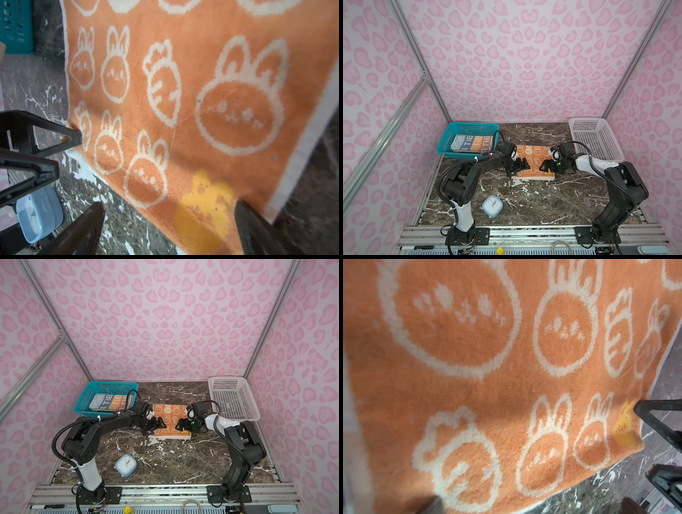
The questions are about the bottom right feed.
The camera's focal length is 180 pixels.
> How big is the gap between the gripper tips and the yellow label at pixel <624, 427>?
15cm
